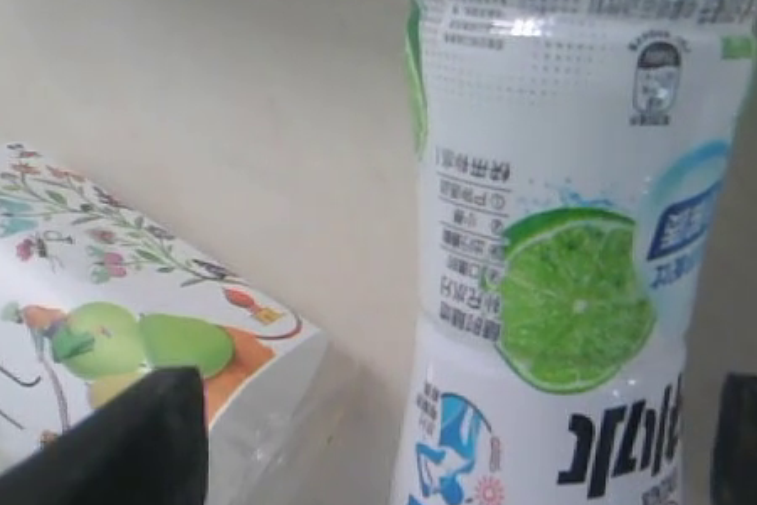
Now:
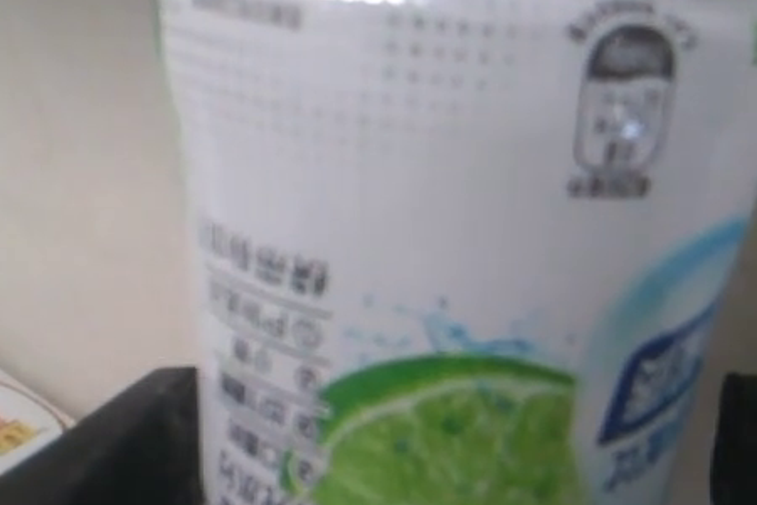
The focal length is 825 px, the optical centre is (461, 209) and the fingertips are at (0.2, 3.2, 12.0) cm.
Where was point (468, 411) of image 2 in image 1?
[580, 238]
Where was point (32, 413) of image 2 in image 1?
[274, 304]
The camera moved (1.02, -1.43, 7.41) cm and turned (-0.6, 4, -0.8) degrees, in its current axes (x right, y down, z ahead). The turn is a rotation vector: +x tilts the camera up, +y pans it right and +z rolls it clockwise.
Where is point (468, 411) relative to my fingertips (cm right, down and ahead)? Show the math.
In image 1: (580, 238)
Lens distortion: small
Without the rotation = (580, 238) rotated by (0.6, -4, 0.8) degrees = (521, 230)
Disparity in y = 230 - 411 = -181 px
Pixels from centre = 230 - 209 = 21 px
Depth = (focal length * move down - pixels from centre * move ahead) / disparity = (825 * (-1.43) - 21 * 7.41) / (-181) = (-1179.75 - 155.61) / (-181) = -1335.36 / (-181) = 7.4 cm
Right of the camera = (x - centre x) * depth / focal length = (468 - 461) * 7.4 / 825 = 0.1 cm
Down from the camera = (y - centre y) * depth / focal length = (411 - 209) * 7.4 / 825 = 1.8 cm
From the fingertips = (right, down, depth) - fingertips = (0.1, 1.8, 7.4) - (0.2, 3.2, 12.0) = (-0.1, -1.4, -4.6) cm
If I closed now, would that point be between the fingertips? no
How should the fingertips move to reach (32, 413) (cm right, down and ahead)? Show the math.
In image 1: (274, 304)
Lens distortion: small
Without the rotation = (274, 304) rotated by (0.6, -4, 0.8) degrees = (211, 294)
Disparity in x = 211 - 32 = 179 px
Pixels from centre = 211 - 461 = -250 px
Depth = (focal length * move right - pixels from centre * move ahead) / disparity = (825 * 1.02 - (-250) * 7.41) / 179 = (841.5 - (-1852.5)) / 179 = 2694 / 179 = 15.1 cm
Right of the camera = (x - centre x) * depth / focal length = (32 - 461) * 15.1 / 825 = -7.9 cm
Down from the camera = (y - centre y) * depth / focal length = (413 - 209) * 15.1 / 825 = 3.7 cm
From the fingertips = (right, down, depth) - fingertips = (-7.9, 3.7, 15.1) - (0.2, 3.2, 12.0) = (-8.1, 0.5, 3.1) cm
If I closed now, would that point be between the fingertips? no
